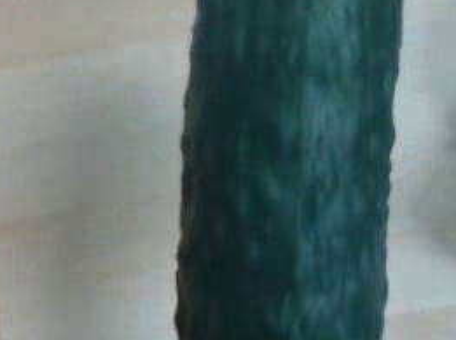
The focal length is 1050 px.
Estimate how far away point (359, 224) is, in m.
0.153
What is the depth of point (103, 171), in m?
0.321
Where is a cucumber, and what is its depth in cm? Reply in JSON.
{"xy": [289, 136], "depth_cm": 15.0}
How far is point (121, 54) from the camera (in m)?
0.324
